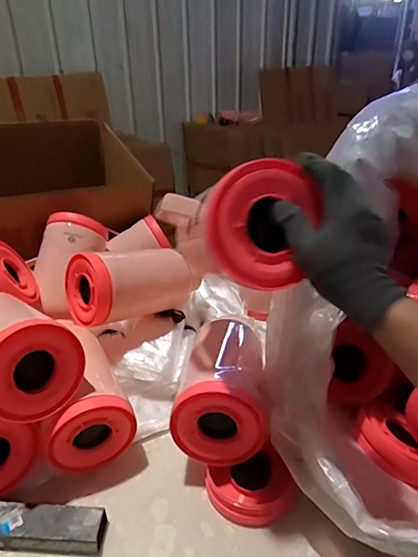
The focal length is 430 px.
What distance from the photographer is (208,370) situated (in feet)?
2.035

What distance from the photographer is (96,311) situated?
2.432ft

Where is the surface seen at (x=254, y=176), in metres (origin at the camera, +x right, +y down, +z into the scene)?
(0.044, -0.099, 0.413)

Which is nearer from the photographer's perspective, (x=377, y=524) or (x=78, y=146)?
(x=377, y=524)

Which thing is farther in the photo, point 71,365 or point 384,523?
point 71,365

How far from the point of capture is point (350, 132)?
1.863ft

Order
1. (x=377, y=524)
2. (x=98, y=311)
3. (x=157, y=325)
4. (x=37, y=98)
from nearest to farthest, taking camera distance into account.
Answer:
(x=377, y=524) → (x=98, y=311) → (x=157, y=325) → (x=37, y=98)

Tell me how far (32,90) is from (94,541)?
2227 millimetres

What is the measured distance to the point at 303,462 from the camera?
1.732 ft

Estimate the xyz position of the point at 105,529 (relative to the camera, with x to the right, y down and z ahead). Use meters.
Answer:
(-0.138, 0.335, 0.568)

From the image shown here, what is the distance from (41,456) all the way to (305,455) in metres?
0.376

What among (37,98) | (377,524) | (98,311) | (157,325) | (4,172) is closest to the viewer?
(377,524)

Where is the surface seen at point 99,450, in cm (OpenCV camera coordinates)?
(-16.2, 25.4, 62.9)

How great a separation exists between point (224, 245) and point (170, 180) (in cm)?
213.9

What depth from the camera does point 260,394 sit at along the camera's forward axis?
606 mm

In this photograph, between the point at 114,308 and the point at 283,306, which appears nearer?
the point at 283,306

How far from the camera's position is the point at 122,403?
630 millimetres

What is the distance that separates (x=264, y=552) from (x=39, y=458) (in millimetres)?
338

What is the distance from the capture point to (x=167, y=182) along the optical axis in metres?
2.462

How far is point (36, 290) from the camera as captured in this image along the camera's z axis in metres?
0.846

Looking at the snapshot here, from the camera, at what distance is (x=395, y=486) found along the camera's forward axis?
0.579 m

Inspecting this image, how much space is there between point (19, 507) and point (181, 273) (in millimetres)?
495

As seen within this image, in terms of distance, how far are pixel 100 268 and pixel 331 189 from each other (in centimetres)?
44.9
